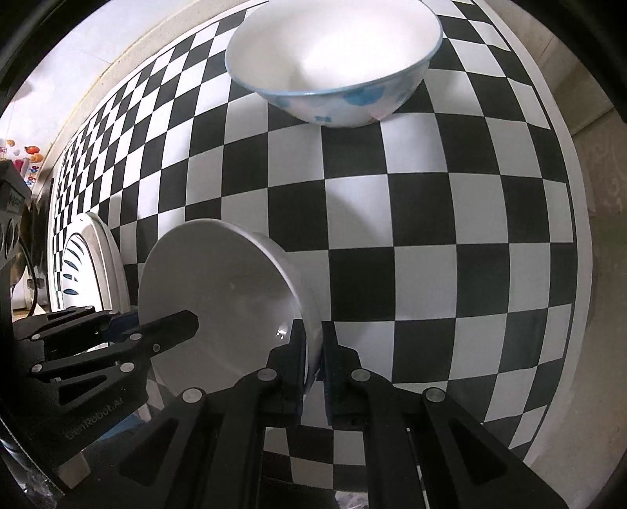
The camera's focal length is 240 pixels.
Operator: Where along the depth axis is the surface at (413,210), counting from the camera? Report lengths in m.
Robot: 0.137
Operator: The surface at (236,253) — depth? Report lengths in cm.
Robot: 13.4
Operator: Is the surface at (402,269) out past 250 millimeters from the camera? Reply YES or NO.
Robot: NO
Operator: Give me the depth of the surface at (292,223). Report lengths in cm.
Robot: 15.8
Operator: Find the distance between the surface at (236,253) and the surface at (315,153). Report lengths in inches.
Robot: 3.3
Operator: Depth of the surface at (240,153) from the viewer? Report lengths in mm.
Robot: 166
